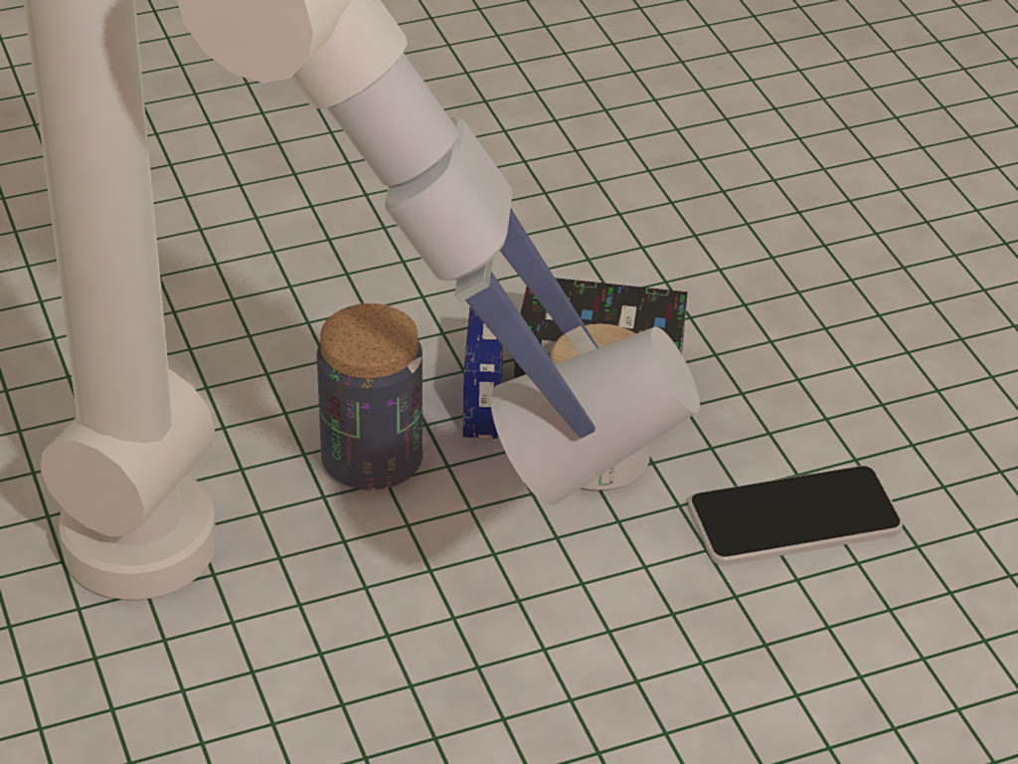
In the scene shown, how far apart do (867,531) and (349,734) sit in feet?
1.399

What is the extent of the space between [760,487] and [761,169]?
424 millimetres

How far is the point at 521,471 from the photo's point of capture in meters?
1.397

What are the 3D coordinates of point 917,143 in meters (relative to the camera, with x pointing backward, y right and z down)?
(-2.132, 0.375, -0.219)

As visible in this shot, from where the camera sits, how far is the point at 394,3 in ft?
7.515

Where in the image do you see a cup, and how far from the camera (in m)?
(615, 399), 1.380 m

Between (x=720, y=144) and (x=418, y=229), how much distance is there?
86.3cm

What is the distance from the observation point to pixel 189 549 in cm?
167.6

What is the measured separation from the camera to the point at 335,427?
5.694ft

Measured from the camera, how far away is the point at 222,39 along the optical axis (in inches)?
49.91

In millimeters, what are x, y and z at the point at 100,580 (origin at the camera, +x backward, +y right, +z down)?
(-1671, -294, 143)

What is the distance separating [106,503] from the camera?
5.340ft

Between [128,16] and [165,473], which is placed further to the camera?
[165,473]

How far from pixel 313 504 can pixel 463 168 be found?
0.512 meters

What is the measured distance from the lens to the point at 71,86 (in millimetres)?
1411

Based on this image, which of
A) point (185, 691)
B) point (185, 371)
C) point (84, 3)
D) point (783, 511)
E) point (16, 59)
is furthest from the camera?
point (16, 59)

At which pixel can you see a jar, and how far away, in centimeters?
(370, 396), 170.3 centimeters

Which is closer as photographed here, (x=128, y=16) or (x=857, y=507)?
(x=128, y=16)

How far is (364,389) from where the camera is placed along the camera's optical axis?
1698 millimetres
